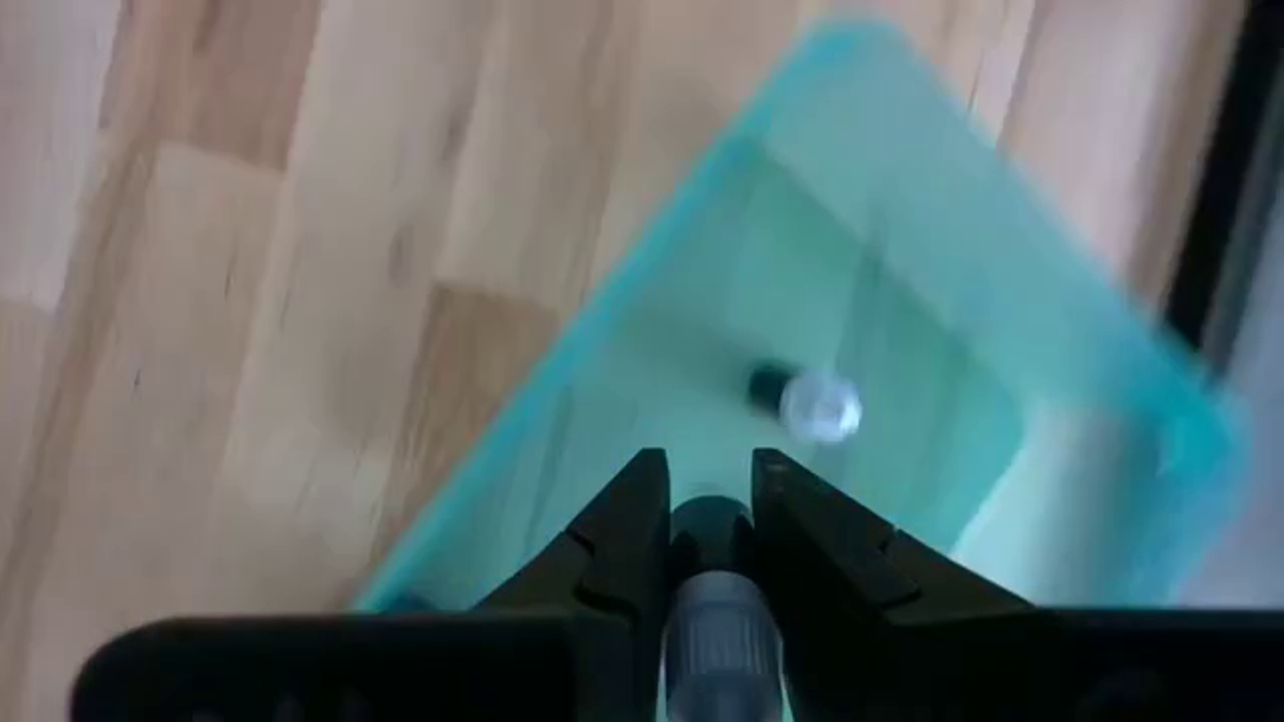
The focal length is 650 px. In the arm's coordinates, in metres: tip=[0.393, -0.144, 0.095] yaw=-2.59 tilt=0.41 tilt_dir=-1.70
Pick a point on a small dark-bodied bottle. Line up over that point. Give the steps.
Small dark-bodied bottle: at (705, 532)
Going straight down, the gripper lands at: (602, 407)
Gap right in the image ≈ -0.008 m (measured parallel to the ground, though from here the point appears right of the landing spot)
Gap up in the image ≈ -0.005 m
Image right, in the arm's axes = (cos(yaw), sin(yaw)) = (cos(-2.59), sin(-2.59)) = (-0.852, -0.524)
Image up, in the arm's axes = (-sin(yaw), cos(yaw)) = (0.524, -0.852)
Move = gap right × image right + gap up × image up = -0.008 × (-0.852, -0.524) + (-0.005) × (0.524, -0.852) = (0.004, 0.008) m
Target = tip + move = (0.393, -0.144) + (0.004, 0.008) = (0.397, -0.136) m
Length of the move = √(0.004² + 0.008²) = 0.009 m
Lined up already (within 0.02 m)? 0.009 < 0.02, so yes
